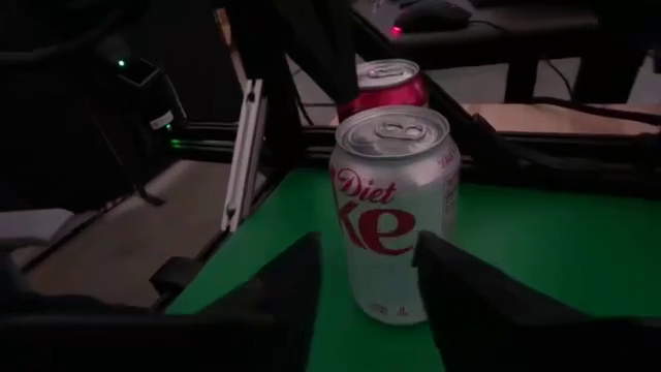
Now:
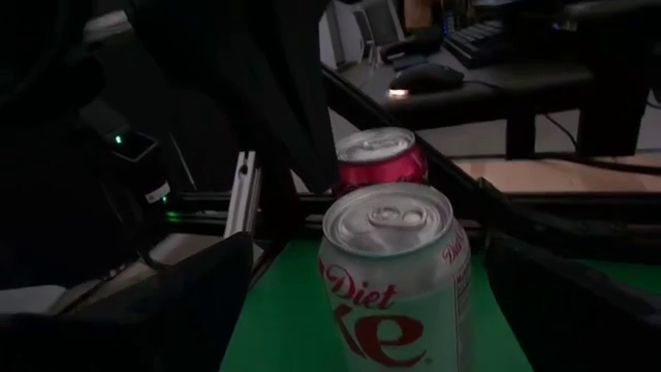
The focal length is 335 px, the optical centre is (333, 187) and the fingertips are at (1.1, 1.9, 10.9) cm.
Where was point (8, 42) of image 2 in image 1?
out of view
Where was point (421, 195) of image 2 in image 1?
[422, 116]
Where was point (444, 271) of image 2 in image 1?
[437, 174]
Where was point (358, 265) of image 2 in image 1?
[366, 167]
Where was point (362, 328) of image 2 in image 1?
[365, 220]
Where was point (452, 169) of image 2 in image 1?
[451, 104]
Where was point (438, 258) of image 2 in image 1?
[433, 163]
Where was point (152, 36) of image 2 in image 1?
out of view
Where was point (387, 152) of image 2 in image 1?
[393, 80]
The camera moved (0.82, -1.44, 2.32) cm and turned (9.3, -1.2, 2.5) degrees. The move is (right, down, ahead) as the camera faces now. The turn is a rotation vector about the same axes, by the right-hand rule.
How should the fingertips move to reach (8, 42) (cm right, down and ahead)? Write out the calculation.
Match in image 1: out of view, so can't triangulate
Depth ~ 10.1 cm
Right of the camera = (x - centre x) * depth / focal length = (8 - 333) * 10.1 / 335 = -9.8 cm
Down from the camera = (y - centre y) * depth / focal length = (42 - 187) * 10.1 / 335 = -4.4 cm
Offset = (right, down, depth) - fingertips = (-9.8, -4.4, 10.1) - (1.1, 1.9, 10.9) = (-10.9, -6.3, -0.8) cm
If I closed now, would that point be between the fingertips? no
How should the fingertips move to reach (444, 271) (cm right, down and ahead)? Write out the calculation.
Match in image 1: (437, 174)
Lens distortion: small
Without the rotation = (437, 174) rotated by (-9.3, 1.2, -2.5) degrees = (446, 224)
Parallax in y = 224 - 271 = -47 px
Pixels from centre = 224 - 187 = 37 px
Depth = (focal length * move down - pixels from centre * move ahead) / parallax = (335 * (-1.44) - 37 * 2.32) / (-47) = (-482.4 - 85.84) / (-47) = -568.24 / (-47) = 12.1 cm
Right of the camera = (x - centre x) * depth / focal length = (444 - 333) * 12.1 / 335 = 4.0 cm
Down from the camera = (y - centre y) * depth / focal length = (271 - 187) * 12.1 / 335 = 3.0 cm
Offset = (right, down, depth) - fingertips = (4.0, 3.0, 12.1) - (1.1, 1.9, 10.9) = (2.9, 1.1, 1.2) cm
If I closed now, would that point be between the fingertips? maybe
